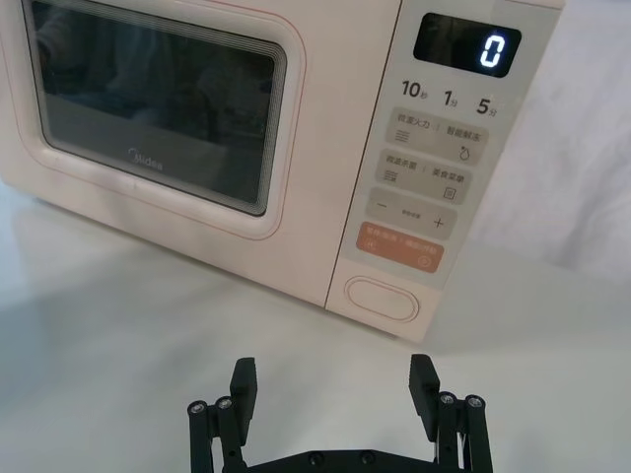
How long do you think the wide cream pill-shaped button is?
approximately 5.7 cm
So how far away from us is the wide cream pill-shaped button in this picture?
approximately 29.4 cm
